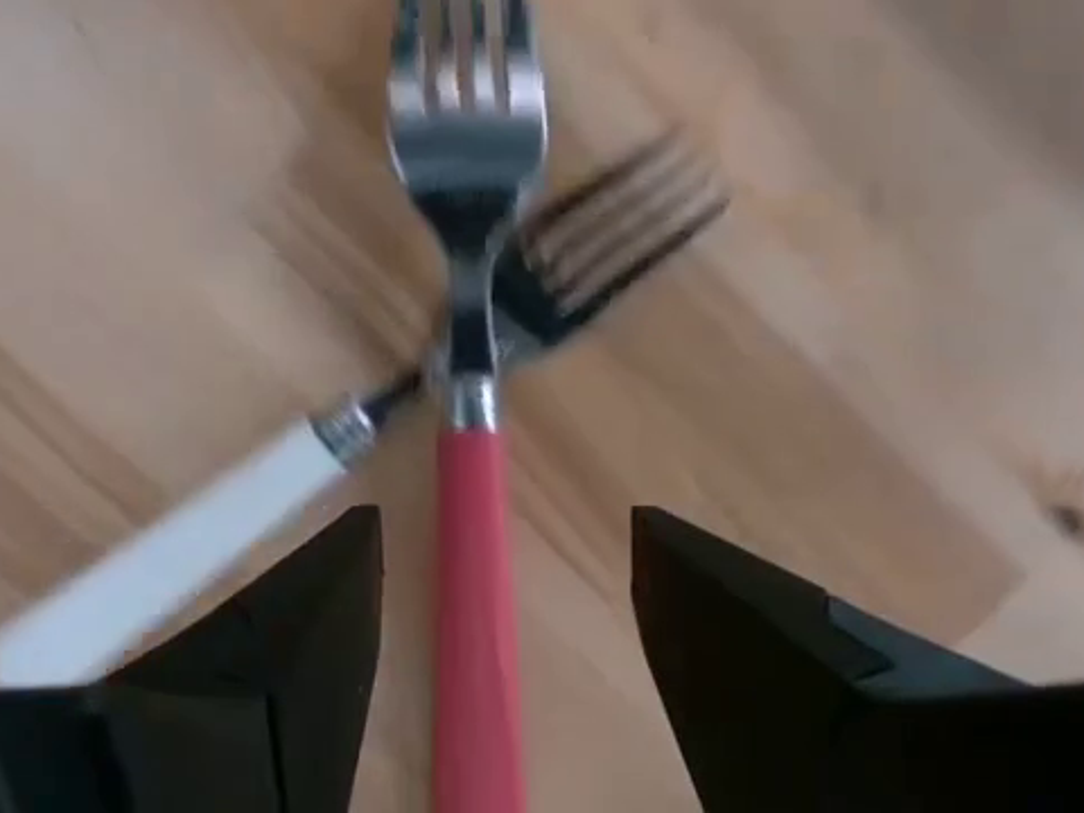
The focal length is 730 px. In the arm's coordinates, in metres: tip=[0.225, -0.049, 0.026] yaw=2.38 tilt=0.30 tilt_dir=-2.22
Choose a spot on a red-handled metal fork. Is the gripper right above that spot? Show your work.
Red-handled metal fork: at (473, 452)
Spot straight below the gripper: (503, 491)
Gap right in the picture ≈ -0.006 m
Gap up in the picture ≈ 0.008 m
Picture right, in the arm's axes = (cos(yaw), sin(yaw)) = (cos(2.38), sin(2.38)) = (-0.724, 0.690)
Picture up, in the arm's axes = (-sin(yaw), cos(yaw)) = (-0.690, -0.724)
Move = gap right × picture right + gap up × picture up = -0.006 × (-0.724, 0.690) + 0.008 × (-0.690, -0.724) = (-0.001, -0.010) m
New position = tip + move = (0.225, -0.049) + (-0.001, -0.010) = (0.224, -0.059) m
Distance to move = √((-0.001)² + (-0.010)²) = 0.010 m
Lined up (within 0.02 m)? 0.010 < 0.02, so yes
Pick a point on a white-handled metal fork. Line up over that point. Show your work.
White-handled metal fork: at (240, 509)
Spot straight below the gripper: (503, 491)
Gap right in the picture ≈ -0.052 m
Gap up in the picture ≈ -0.004 m
Picture right, in the arm's axes = (cos(yaw), sin(yaw)) = (cos(2.38), sin(2.38)) = (-0.724, 0.690)
Picture up, in the arm's axes = (-sin(yaw), cos(yaw)) = (-0.690, -0.724)
Move = gap right × picture right + gap up × picture up = -0.052 × (-0.724, 0.690) + (-0.004) × (-0.690, -0.724) = (0.040, -0.033) m
New position = tip + move = (0.225, -0.049) + (0.040, -0.033) = (0.265, -0.082) m
Distance to move = √(0.040² + (-0.033)²) = 0.052 m
Already lined up (within 0.02 m)? 0.052 ≥ 0.02, so no
